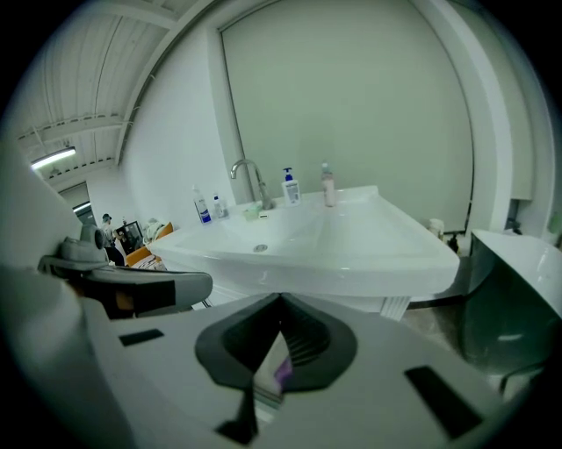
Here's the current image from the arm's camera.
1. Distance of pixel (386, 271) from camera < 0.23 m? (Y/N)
Y
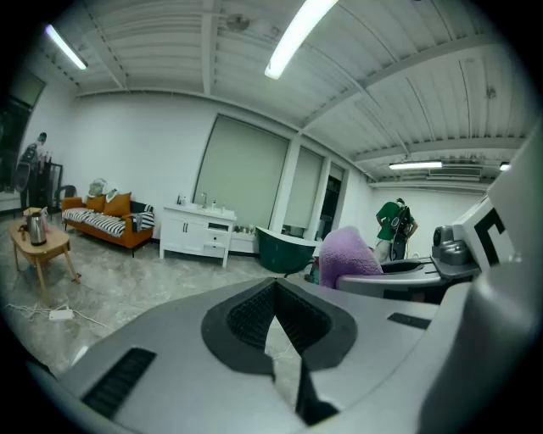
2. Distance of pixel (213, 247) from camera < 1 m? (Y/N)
N
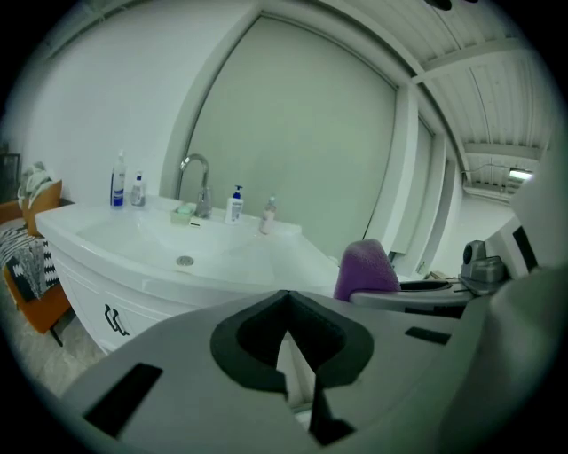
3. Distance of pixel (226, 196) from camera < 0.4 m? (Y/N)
N
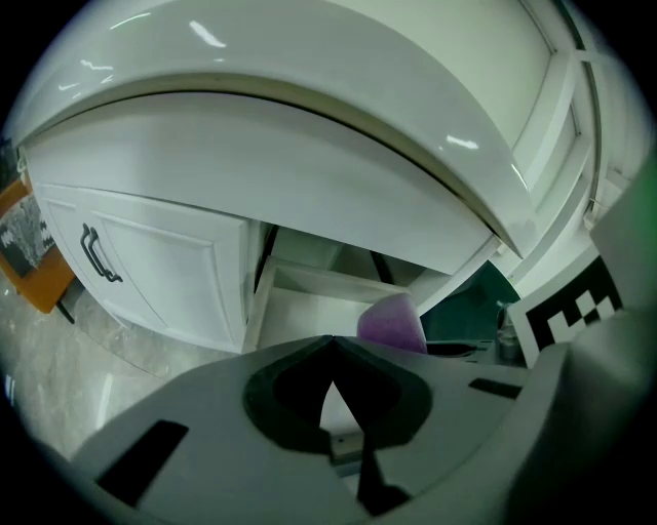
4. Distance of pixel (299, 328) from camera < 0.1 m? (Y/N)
N
